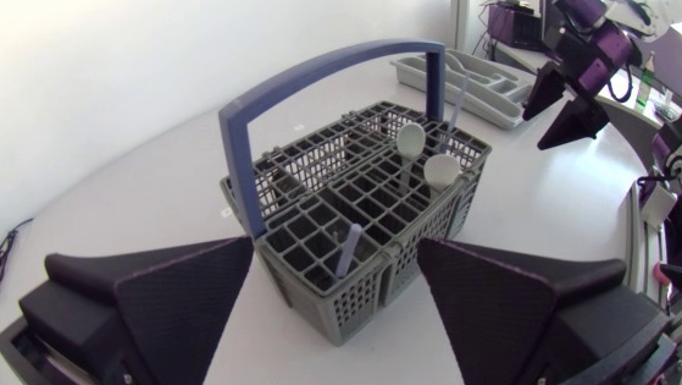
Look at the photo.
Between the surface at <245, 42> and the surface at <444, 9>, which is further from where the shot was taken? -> surface at <444, 9>
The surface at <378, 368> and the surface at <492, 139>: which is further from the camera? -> surface at <492, 139>
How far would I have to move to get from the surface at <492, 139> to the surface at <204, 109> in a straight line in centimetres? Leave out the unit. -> 67.4
